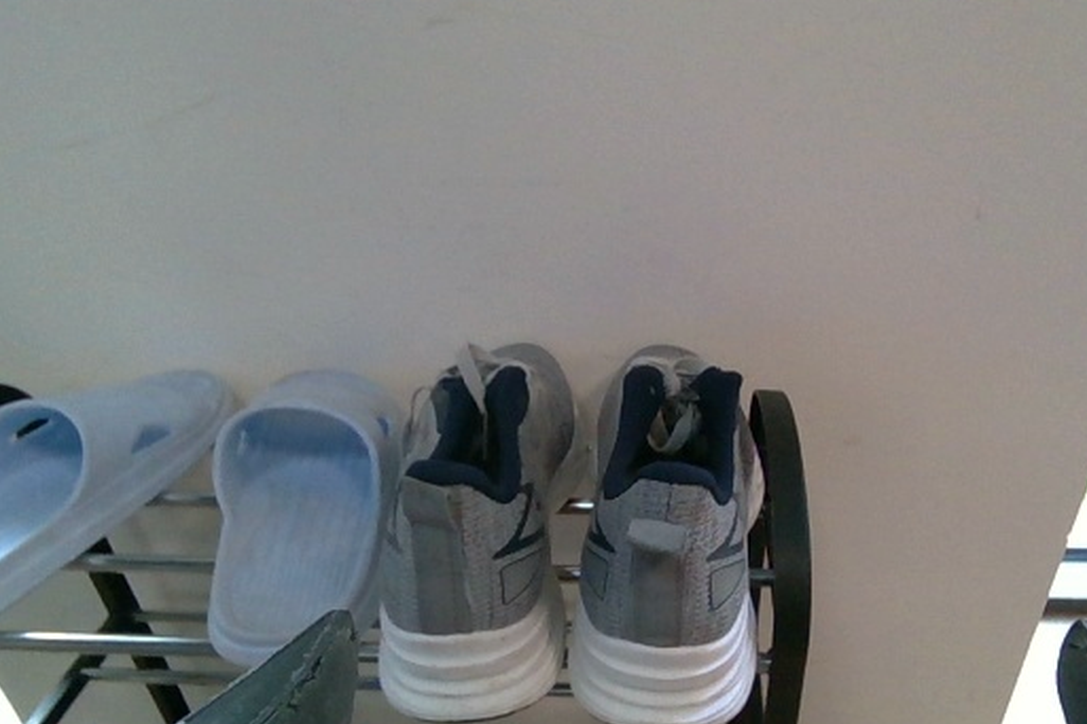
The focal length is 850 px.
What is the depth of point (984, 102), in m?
0.459
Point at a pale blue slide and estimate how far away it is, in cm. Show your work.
Position in the image: (26, 517)
Opposite edges: (14, 402), (109, 529)
Apparent size = √((109 − 14)² + (529 − 402)²) = 159 px
Real size ≈ 8.1 cm
Distance from the camera = focal length × real size / apparent size = 850 × 8.1 / 159 = 43.3 cm
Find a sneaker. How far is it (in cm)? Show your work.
Position in the image: (666, 644)
Opposite edges: (588, 536), (744, 542)
Apparent size = √((744 − 588)² + (542 − 536)²) = 156 px
Real size ≈ 6.2 cm
Distance from the camera = focal length × real size / apparent size = 850 × 6.2 / 156 = 33.8 cm
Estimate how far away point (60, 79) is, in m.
0.457
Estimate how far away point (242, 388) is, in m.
0.557
